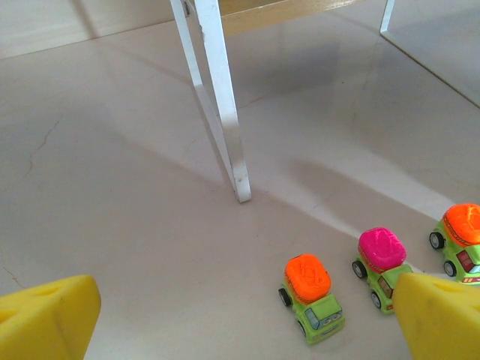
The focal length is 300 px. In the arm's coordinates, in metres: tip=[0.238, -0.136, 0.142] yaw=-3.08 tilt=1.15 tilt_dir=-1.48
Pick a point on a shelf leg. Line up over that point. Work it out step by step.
Shelf leg: at (226, 112)
Where the gripper would land: below the picture
Error right in the picture ≈ -0.013 m
Error up in the picture ≈ 0.126 m
Picture right, in the arm's axes = (cos(yaw), sin(yaw)) = (cos(-3.08), sin(-3.08)) = (-0.998, -0.062)
Picture up, in the arm's axes = (-sin(yaw), cos(yaw)) = (0.062, -0.998)
Move = error right · picture right + error up · picture up = -0.013 · (-0.998, -0.062) + 0.126 · (0.062, -0.998) = (0.021, -0.125) m
New position = tip + move = (0.238, -0.136) + (0.021, -0.125) = (0.259, -0.261) m
Length of the move = √(0.021² + (-0.125)²) = 0.127 m
Lined up to begin with (within 0.02 m)? 0.127 ≥ 0.02, so no
